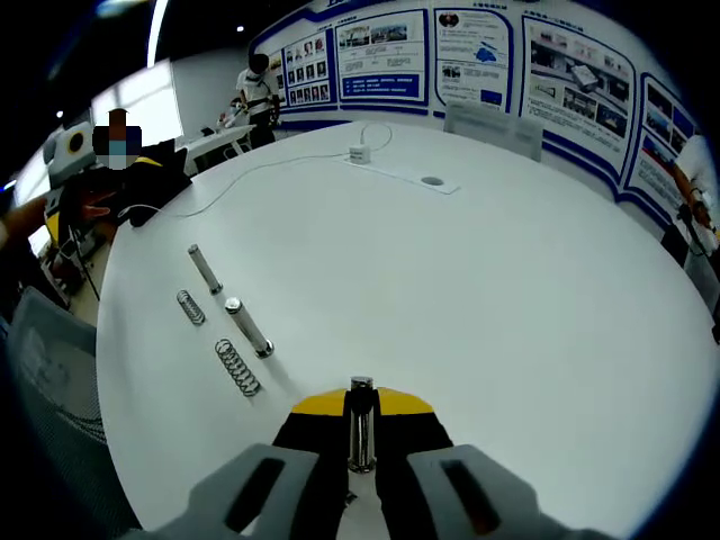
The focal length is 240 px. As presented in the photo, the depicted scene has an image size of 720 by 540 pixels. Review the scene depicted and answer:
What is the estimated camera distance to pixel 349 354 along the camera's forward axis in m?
0.167

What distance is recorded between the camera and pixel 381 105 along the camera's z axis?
78.76 inches

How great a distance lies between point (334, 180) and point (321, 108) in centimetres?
302.4

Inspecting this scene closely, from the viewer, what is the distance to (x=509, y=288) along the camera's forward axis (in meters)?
0.205

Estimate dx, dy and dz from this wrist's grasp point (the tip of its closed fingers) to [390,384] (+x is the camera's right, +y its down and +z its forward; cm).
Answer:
(1.4, 1.0, 2.4)

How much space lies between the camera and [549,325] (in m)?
0.170

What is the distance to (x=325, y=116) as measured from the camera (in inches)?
102.09

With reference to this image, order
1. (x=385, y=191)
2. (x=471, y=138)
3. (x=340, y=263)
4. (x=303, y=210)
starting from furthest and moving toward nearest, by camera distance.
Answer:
1. (x=471, y=138)
2. (x=385, y=191)
3. (x=303, y=210)
4. (x=340, y=263)

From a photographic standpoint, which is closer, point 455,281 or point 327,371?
point 327,371

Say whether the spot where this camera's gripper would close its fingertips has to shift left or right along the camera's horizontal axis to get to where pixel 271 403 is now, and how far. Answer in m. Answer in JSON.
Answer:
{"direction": "left", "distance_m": 0.068}

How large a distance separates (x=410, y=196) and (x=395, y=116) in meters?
2.267

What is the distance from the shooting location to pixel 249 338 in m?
0.149

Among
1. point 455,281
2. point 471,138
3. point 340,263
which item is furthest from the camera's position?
point 471,138

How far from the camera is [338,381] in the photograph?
152mm

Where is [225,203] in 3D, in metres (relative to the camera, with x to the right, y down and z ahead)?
(-0.261, -0.142, 0.378)

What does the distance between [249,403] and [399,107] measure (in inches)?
99.80

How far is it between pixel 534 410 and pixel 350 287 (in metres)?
0.189

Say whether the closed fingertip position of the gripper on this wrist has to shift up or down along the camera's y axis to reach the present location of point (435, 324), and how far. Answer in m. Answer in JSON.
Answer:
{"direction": "up", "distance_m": 0.024}

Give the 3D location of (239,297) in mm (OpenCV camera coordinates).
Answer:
(-123, 19, 210)

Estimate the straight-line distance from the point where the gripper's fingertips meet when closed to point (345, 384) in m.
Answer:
0.032

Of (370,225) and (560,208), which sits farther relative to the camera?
(560,208)

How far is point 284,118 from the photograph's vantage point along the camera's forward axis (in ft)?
10.284

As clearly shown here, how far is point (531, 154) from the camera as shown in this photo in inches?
26.96

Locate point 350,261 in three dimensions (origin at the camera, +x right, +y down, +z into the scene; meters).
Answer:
(-0.014, -0.017, 0.240)

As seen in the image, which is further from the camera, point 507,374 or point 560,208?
point 560,208

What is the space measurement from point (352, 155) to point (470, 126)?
63.9 centimetres
